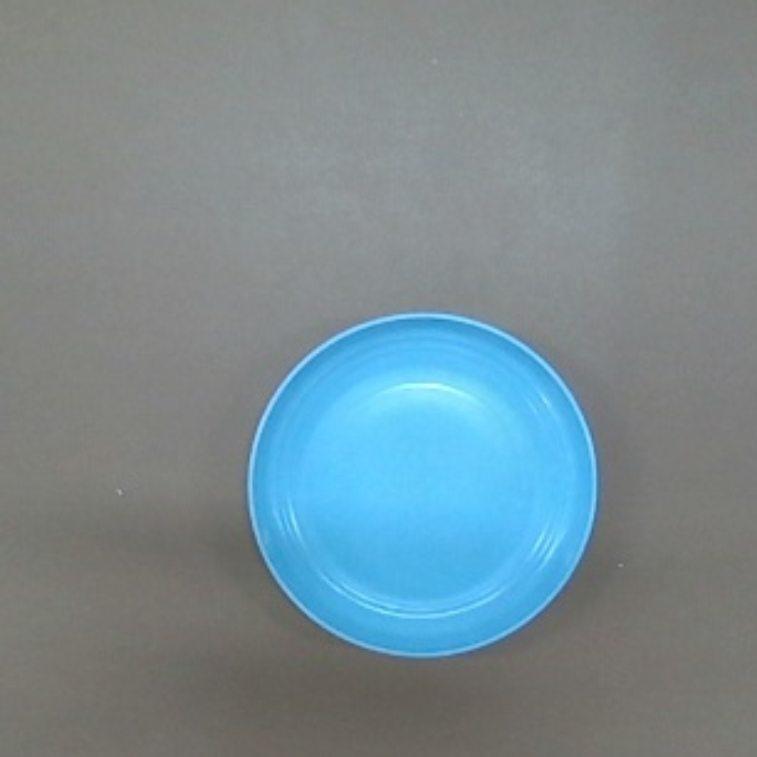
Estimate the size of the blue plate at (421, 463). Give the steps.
True size ≈ 19.7 cm
Edge pixels: (300, 607), (545, 362)
Apparent size = sqrt((545 - 300)^2 + (607 - 362)^2) = 346 px
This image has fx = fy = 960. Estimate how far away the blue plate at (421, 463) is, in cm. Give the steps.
Depth = focal length * true size / apparent size = 960 * 19.7 / 346 = 54.7 cm
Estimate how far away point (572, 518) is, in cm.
54.9
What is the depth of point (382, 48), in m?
0.52
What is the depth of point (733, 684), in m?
0.58
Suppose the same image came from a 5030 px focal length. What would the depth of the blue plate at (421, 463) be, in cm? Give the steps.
Depth = focal length * true size / apparent size = 5030 * 19.7 / 346 = 286.4 cm
